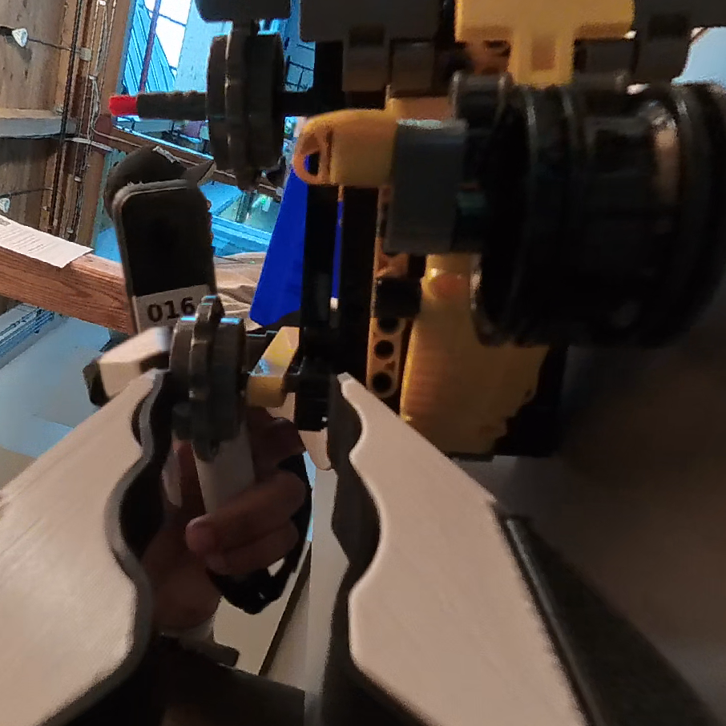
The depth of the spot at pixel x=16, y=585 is 72 millimetres.
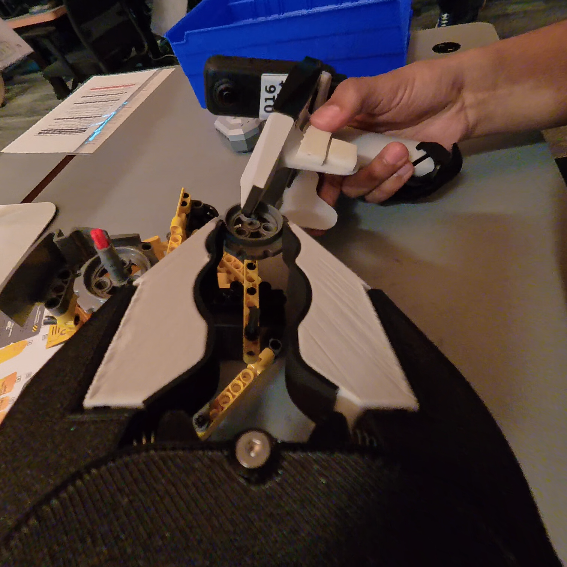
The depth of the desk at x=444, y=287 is 228 millimetres.
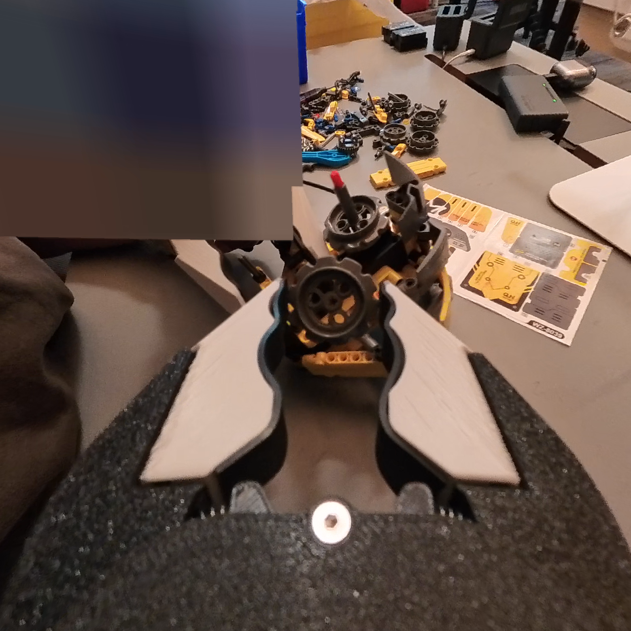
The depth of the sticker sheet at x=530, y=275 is 275 millimetres.
